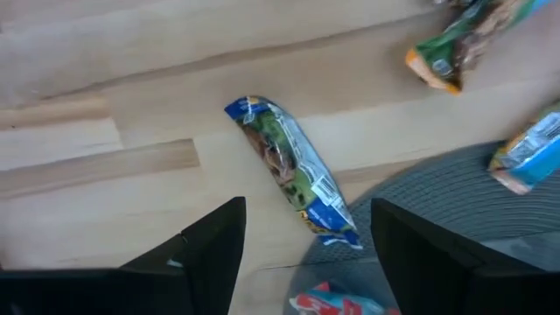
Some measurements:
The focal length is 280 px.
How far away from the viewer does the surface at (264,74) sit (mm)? Roughly 186 millimetres from the viewpoint.
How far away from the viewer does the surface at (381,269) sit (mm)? Roughly 237 millimetres from the viewpoint.
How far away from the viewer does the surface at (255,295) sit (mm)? Roughly 254 millimetres from the viewpoint.
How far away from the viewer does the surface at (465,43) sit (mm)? Roughly 155 millimetres from the viewpoint.
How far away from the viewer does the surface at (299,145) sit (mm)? Roughly 186 millimetres from the viewpoint.
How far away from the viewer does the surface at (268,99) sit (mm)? Roughly 180 millimetres from the viewpoint.
